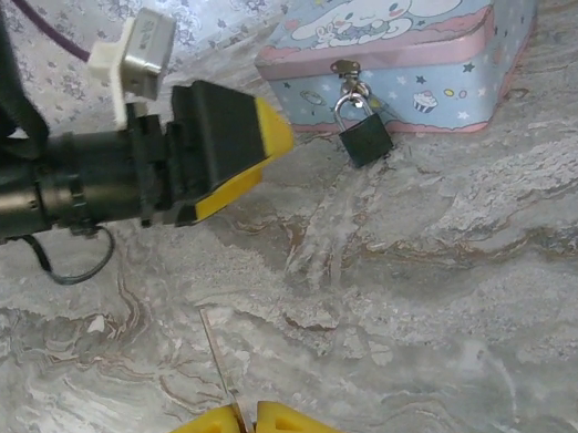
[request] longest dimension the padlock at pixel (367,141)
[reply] About 5.4 centimeters
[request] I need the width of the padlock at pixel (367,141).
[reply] About 3.0 centimeters
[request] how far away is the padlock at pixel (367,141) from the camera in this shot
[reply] About 32.0 centimeters
